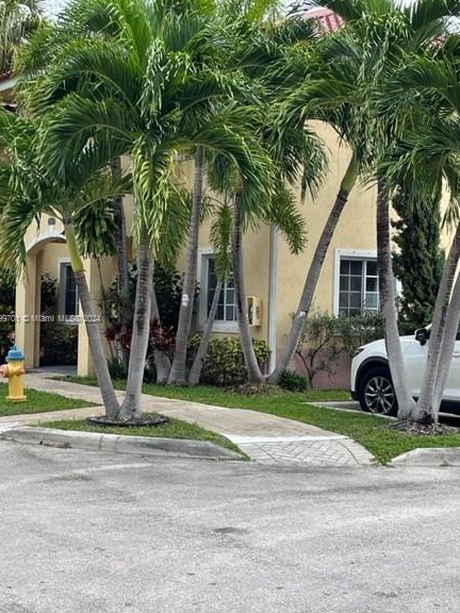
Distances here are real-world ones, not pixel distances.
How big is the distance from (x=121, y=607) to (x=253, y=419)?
663 centimetres

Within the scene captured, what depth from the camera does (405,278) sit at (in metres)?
15.0

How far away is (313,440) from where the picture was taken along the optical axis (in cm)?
993

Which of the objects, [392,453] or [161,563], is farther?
[392,453]

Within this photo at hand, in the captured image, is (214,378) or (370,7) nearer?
(370,7)

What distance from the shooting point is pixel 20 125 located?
32.3 feet

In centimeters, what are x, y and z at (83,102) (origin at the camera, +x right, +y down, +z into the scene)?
(-159, -221, 900)

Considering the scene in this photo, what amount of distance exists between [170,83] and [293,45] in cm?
311

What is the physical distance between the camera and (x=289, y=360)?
45.0 feet

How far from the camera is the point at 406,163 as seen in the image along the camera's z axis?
9203mm

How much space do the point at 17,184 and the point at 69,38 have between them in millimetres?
2404

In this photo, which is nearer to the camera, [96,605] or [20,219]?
[96,605]

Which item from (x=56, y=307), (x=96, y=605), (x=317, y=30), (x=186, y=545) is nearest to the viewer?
(x=96, y=605)

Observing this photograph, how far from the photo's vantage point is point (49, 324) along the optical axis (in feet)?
64.3

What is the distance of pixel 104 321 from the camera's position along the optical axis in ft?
52.5

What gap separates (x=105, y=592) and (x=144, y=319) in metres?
5.61

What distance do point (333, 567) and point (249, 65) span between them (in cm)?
796

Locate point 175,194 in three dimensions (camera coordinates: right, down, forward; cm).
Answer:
(-76, -156, 1153)

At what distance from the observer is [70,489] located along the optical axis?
7448 millimetres

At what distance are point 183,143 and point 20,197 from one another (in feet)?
6.44

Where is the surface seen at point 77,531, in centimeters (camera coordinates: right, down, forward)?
(-112, 165, 606)

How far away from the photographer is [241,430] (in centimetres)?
1037

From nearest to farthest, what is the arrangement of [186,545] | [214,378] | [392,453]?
[186,545] → [392,453] → [214,378]
